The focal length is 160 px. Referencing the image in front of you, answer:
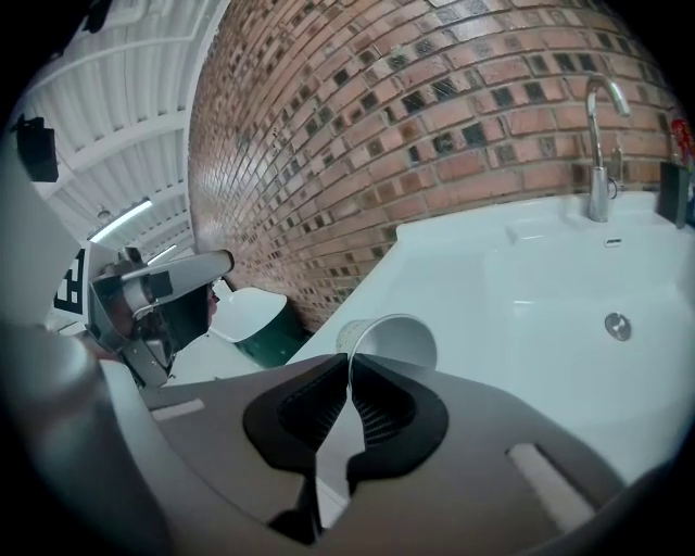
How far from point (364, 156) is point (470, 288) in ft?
1.407

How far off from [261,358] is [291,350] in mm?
260

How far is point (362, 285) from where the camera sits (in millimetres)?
307

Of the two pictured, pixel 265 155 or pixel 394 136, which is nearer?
pixel 394 136

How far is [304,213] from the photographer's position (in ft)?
2.198

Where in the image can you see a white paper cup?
(396,342)

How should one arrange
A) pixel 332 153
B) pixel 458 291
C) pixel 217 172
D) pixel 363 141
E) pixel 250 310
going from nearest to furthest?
pixel 458 291, pixel 363 141, pixel 332 153, pixel 217 172, pixel 250 310

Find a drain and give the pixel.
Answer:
(618, 325)

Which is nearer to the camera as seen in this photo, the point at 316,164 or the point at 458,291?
the point at 458,291

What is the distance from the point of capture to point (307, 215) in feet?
2.183

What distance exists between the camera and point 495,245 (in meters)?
0.250

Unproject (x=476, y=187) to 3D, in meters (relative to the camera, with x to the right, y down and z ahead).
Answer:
(0.297, -0.204, 0.299)

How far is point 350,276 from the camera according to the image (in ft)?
2.398

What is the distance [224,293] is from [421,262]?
3757mm

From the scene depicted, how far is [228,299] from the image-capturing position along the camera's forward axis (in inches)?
71.38

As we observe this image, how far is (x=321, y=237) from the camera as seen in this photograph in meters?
0.694

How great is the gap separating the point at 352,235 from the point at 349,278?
22.3 cm

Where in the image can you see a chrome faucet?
(598, 196)

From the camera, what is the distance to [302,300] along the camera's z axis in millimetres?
1197

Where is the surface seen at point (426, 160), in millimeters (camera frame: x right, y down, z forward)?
(187, -279, 329)
